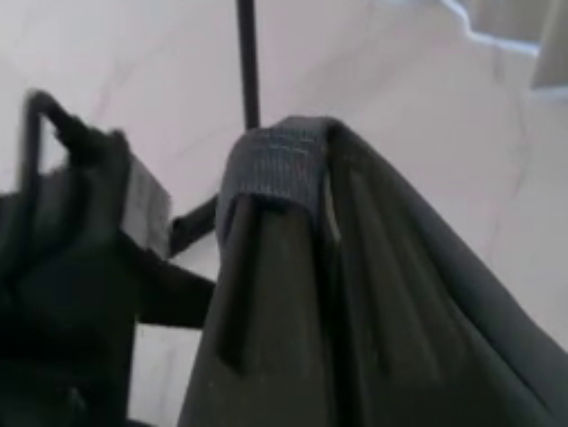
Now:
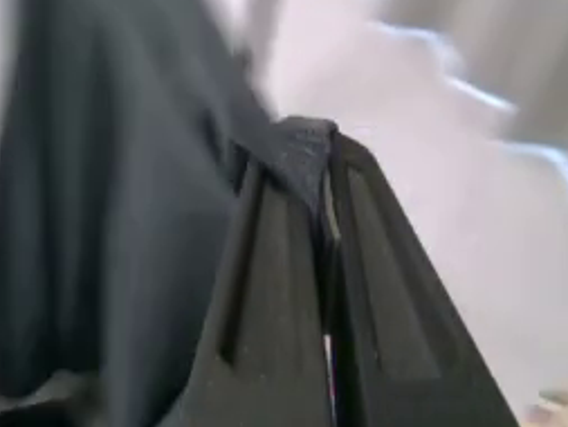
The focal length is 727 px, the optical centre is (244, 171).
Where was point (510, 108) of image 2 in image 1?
[538, 51]
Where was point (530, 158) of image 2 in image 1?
out of view
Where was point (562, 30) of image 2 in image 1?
out of view
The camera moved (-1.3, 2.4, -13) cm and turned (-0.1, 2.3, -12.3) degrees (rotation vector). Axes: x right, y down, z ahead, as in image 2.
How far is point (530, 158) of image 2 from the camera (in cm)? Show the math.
In image 1: out of view, so can't triangulate
Estimated depth ≈ 148.4 cm
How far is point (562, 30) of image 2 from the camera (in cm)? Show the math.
In image 1: out of view, so can't triangulate
Estimated depth ≈ 132.3 cm
